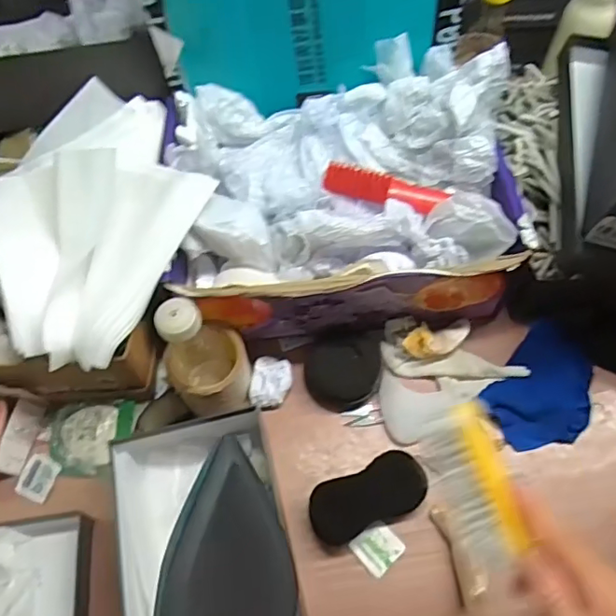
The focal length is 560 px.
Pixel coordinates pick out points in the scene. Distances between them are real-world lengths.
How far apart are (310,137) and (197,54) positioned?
16.8 cm

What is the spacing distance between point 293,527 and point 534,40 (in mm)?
764

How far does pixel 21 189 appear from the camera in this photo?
65.0 centimetres

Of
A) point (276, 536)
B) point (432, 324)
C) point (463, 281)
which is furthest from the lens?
point (432, 324)

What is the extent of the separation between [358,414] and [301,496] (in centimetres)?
11.4

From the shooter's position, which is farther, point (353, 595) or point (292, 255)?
point (292, 255)

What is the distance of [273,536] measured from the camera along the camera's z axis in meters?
0.316

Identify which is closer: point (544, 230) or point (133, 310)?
point (133, 310)

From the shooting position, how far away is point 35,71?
28.37 inches

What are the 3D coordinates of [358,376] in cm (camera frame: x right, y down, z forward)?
(6.0, 8.1, 65.5)

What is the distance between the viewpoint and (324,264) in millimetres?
650

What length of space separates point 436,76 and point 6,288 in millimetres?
541

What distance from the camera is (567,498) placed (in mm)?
602

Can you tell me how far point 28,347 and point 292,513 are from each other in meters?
0.322

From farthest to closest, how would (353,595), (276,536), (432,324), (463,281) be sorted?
(432,324) → (463,281) → (353,595) → (276,536)

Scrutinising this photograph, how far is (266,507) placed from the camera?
32.3 cm

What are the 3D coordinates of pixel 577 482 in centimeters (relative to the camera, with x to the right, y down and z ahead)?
(29.5, 19.1, 60.8)

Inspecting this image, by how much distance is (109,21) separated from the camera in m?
0.686

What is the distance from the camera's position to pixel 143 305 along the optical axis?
57.5 cm

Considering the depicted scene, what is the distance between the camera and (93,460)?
626 mm

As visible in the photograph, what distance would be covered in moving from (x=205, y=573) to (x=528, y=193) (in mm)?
596

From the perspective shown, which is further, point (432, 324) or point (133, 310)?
point (432, 324)

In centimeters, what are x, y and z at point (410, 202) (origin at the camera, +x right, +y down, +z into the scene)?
(11.8, -12.2, 64.2)
